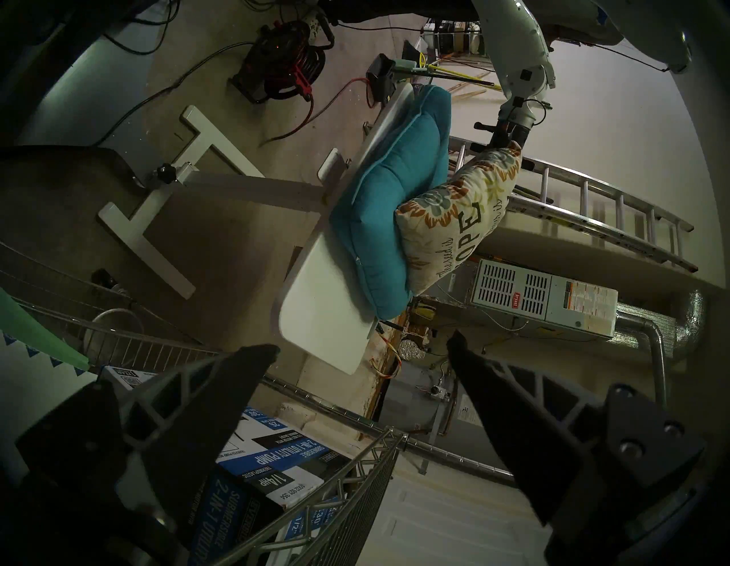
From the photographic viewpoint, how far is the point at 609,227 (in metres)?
1.618

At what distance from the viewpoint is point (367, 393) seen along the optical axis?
6.232 feet

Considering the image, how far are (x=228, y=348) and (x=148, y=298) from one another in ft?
1.694

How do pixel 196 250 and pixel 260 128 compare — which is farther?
pixel 260 128

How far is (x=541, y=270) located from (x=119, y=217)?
104.79 inches

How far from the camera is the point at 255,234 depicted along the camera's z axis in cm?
131.1

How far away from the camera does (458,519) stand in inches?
45.49

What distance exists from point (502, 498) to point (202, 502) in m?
2.001

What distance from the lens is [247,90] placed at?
1019 millimetres

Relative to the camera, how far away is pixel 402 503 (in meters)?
1.208

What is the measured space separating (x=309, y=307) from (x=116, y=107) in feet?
2.498

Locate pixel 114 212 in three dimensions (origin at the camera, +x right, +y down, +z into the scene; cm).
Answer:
(-73.7, -19.3, 71.9)

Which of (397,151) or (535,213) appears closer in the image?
(397,151)

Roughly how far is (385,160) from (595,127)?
2.753 m

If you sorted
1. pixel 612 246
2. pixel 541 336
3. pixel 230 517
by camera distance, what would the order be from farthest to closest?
pixel 541 336
pixel 612 246
pixel 230 517

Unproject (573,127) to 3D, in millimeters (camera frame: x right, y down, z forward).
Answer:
(1834, -1302, 2059)

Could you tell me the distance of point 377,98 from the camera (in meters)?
2.116

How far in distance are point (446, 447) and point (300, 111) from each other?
225.2 centimetres

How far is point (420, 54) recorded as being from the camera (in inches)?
94.20

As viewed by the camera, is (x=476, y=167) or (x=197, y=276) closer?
(x=476, y=167)

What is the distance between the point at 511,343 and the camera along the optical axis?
229.4cm

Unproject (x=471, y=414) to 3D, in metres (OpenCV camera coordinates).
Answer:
(0.753, 0.928, 1.788)

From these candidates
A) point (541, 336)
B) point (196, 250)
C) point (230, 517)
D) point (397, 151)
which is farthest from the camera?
point (541, 336)
